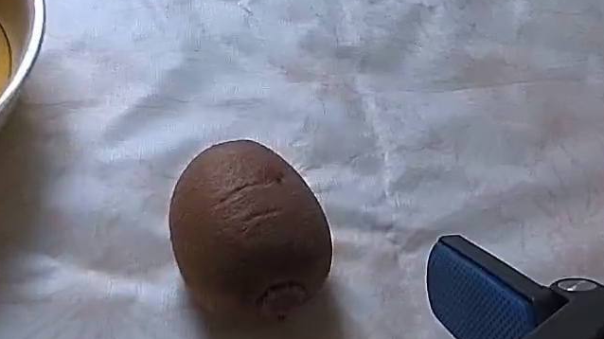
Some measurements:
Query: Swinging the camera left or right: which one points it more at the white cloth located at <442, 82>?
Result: right
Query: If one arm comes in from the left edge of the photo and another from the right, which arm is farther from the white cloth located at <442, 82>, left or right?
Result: left
